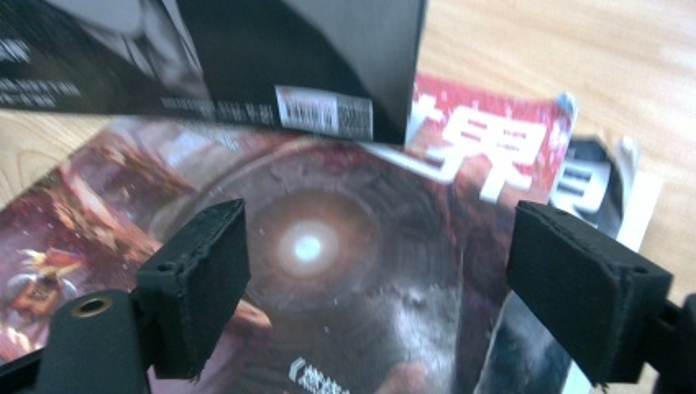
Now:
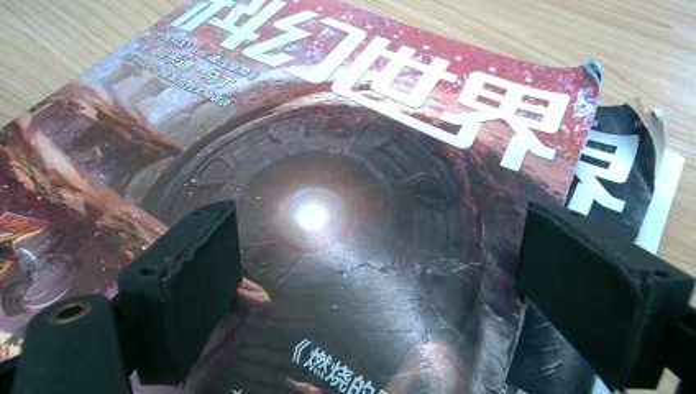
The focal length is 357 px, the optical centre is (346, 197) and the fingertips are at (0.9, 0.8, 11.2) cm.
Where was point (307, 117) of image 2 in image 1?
[305, 156]
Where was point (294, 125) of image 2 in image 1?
[293, 164]
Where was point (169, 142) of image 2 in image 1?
[185, 182]
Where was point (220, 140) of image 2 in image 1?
[229, 179]
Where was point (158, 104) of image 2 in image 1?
[176, 148]
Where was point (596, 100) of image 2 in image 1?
[570, 130]
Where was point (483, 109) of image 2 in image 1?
[466, 143]
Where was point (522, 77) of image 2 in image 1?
[503, 111]
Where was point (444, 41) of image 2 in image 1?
[431, 79]
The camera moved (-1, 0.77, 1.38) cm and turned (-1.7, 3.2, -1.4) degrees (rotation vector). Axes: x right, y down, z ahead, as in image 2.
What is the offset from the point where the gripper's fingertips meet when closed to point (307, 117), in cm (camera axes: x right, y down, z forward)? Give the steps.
Match in image 1: (305, 156)
Lens distortion: small
Corrected for the turn = (305, 156) rotated by (1.7, -3.2, 1.4) degrees = (286, 144)
Disparity in y = 144 − 117 = 27 px
Pixels from centre = 144 − 197 = -53 px
Depth = (focal length × move down − pixels from centre × move ahead) ÷ disparity = (357 × 0.77 − (-53) × 1.38) ÷ 27 = (274.89 − (-73.14)) ÷ 27 = 348.03 ÷ 27 = 12.9 cm
Right of the camera = (x − centre x) × depth ÷ focal length = (307 − 346) × 12.9 ÷ 357 = -1.4 cm
Down from the camera = (y − centre y) × depth ÷ focal length = (117 − 197) × 12.9 ÷ 357 = -2.9 cm
From the fingertips = (right, down, depth) − fingertips = (-1.4, -2.9, 12.9) − (0.9, 0.8, 11.2) = (-2.3, -3.7, 1.7) cm
Is that point where the fingertips would close? no
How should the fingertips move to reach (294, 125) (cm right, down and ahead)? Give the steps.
Match in image 1: (293, 164)
Lens distortion: small
Corrected for the turn = (293, 164) rotated by (1.7, -3.2, 1.4) degrees = (273, 151)
Disparity in y = 151 − 125 = 26 px
Pixels from centre = 151 − 197 = -46 px
Depth = (focal length × move down − pixels from centre × move ahead) ÷ disparity = (357 × 0.77 − (-46) × 1.38) ÷ 26 = (274.89 − (-63.48)) ÷ 26 = 338.37 ÷ 26 = 13.0 cm
Right of the camera = (x − centre x) × depth ÷ focal length = (294 − 346) × 13.0 ÷ 357 = -1.9 cm
Down from the camera = (y − centre y) × depth ÷ focal length = (125 − 197) × 13.0 ÷ 357 = -2.6 cm
From the fingertips = (right, down, depth) − fingertips = (-1.9, -2.6, 13.0) − (0.9, 0.8, 11.2) = (-2.8, -3.4, 1.8) cm
Is that point where the fingertips would close? no
